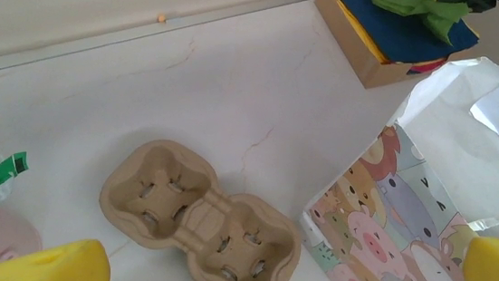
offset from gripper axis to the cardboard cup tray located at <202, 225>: Left by 8.2 centimetres, down by 17.8 centimetres
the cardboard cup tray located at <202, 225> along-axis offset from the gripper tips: 21.4 centimetres
